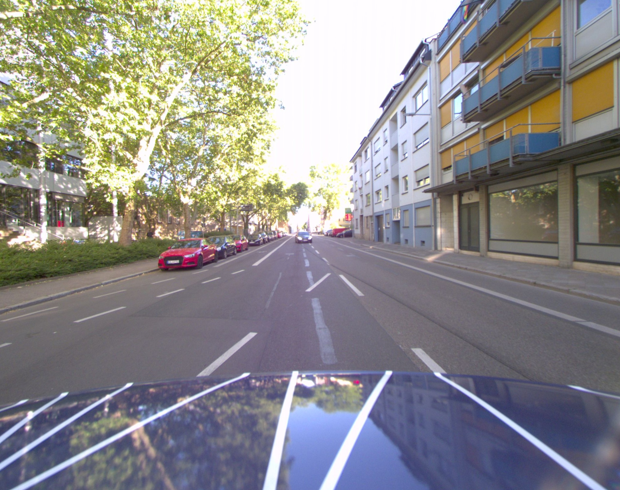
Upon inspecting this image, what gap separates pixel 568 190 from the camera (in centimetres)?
928

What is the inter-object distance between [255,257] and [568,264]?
1450cm

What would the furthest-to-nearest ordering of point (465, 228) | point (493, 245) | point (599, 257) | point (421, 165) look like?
point (421, 165)
point (465, 228)
point (493, 245)
point (599, 257)

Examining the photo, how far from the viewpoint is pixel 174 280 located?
10.1m

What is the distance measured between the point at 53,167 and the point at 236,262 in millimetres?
21587

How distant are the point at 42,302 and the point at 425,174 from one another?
805 inches

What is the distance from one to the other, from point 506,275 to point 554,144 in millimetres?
4546

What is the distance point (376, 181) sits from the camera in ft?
103

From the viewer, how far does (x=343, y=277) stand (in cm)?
992

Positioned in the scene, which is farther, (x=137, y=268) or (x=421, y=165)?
(x=421, y=165)

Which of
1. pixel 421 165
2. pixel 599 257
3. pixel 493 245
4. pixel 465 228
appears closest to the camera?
pixel 599 257

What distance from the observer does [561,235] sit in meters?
9.59

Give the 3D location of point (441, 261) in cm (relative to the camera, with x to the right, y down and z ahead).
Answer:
(620, 77, 1358)

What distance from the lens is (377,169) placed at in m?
31.1

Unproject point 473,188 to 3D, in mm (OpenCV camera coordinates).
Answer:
(8077, -2797, 14051)

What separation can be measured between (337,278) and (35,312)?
26.9 feet

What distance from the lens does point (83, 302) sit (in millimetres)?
7207

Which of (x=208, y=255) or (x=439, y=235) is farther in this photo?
(x=439, y=235)

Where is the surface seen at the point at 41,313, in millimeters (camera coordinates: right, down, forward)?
(-6427, 1618, 6326)

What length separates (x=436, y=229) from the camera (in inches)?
703

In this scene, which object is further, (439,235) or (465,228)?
(439,235)

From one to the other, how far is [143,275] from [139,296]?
426 cm

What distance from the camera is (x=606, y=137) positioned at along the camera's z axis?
7.22 meters
